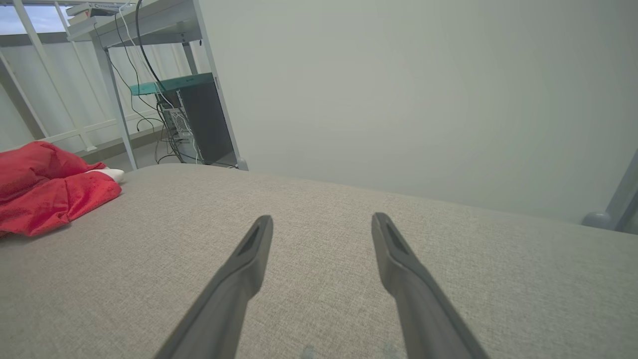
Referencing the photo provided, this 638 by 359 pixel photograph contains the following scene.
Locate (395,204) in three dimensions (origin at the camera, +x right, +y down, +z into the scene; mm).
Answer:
(95, 33, 302)

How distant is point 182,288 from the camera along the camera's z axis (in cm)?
20.0

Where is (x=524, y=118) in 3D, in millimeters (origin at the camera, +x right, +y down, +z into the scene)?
(364, -105, 420)

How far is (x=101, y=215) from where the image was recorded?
34.1 cm

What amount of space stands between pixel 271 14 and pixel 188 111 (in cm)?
70.2

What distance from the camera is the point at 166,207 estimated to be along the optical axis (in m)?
0.341

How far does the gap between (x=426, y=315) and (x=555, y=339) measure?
15.5cm

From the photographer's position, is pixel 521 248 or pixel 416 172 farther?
pixel 416 172

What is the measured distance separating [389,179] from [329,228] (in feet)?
1.242

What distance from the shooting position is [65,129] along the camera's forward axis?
1.313 metres

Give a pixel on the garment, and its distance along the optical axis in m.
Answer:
[44,192], 0.310 m

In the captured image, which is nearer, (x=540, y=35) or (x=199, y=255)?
(x=199, y=255)

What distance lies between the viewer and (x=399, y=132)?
0.537 meters

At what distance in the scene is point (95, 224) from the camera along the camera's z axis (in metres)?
0.319

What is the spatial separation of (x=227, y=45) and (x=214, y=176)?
436mm

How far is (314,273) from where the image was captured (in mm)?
201

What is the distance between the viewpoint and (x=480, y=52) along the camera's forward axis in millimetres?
410

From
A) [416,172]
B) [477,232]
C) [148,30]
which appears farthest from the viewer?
[148,30]
